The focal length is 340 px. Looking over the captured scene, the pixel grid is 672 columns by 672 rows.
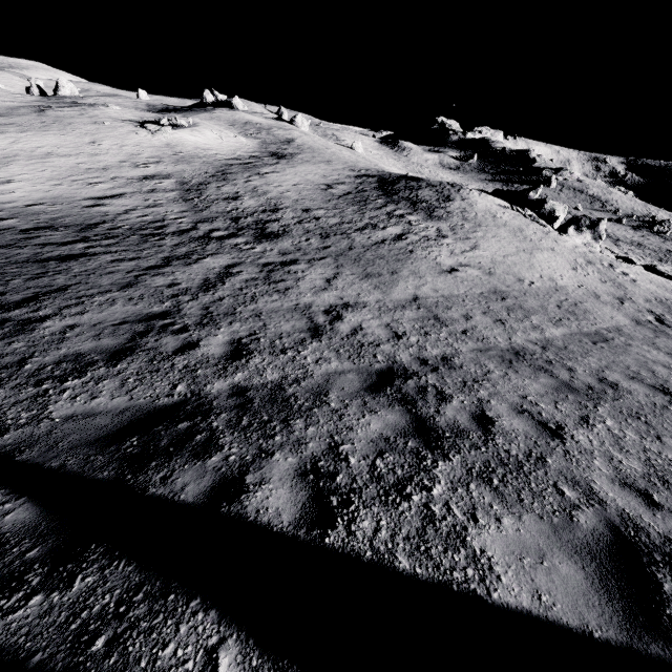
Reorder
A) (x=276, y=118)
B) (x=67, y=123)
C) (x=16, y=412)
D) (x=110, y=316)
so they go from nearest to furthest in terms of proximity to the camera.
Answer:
(x=16, y=412)
(x=110, y=316)
(x=67, y=123)
(x=276, y=118)

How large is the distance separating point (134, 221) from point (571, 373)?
62.5ft

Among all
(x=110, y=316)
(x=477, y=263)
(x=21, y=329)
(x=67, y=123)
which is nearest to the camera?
(x=21, y=329)

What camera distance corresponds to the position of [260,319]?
8.72 meters

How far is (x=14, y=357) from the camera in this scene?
19.8ft

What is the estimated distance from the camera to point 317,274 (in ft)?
42.0

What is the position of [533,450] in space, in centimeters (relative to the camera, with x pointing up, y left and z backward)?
(-168, -289, -491)

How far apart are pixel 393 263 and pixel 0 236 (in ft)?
51.8

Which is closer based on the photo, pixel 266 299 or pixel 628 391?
pixel 628 391

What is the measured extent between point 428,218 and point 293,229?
10.00 meters

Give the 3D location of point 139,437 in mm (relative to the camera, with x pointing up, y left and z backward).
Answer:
(-1341, 2605, -4445)

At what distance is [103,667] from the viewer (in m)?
2.14

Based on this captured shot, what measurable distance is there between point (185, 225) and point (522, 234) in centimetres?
2125

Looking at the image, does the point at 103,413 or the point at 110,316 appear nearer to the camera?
the point at 103,413

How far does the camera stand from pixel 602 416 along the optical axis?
20.2ft

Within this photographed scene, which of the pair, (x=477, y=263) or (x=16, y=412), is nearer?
(x=16, y=412)

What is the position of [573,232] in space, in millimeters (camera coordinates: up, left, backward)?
(8306, -19100, -26984)

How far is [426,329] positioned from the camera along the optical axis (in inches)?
374

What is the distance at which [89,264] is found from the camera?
11.3 m

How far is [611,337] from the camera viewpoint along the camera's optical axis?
10.7 meters

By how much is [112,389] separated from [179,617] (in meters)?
4.14

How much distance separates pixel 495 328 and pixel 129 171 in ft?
91.3

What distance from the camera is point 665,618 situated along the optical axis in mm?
2873
